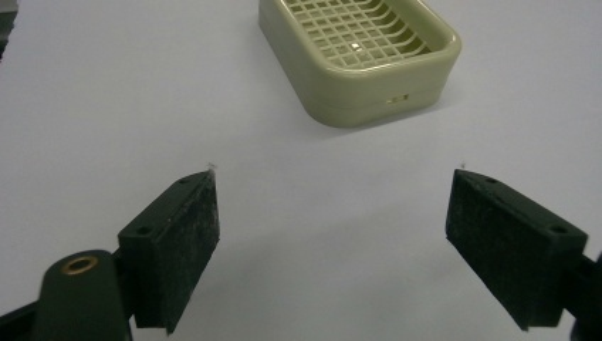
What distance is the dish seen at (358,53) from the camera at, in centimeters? ~17.5 cm
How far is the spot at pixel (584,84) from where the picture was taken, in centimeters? ~19.9 cm
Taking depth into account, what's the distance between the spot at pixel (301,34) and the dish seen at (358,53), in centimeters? ~3.8 cm
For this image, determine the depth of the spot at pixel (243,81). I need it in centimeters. ~18.3 cm
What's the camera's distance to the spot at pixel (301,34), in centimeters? ~15.6 cm
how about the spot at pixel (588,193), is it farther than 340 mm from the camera no
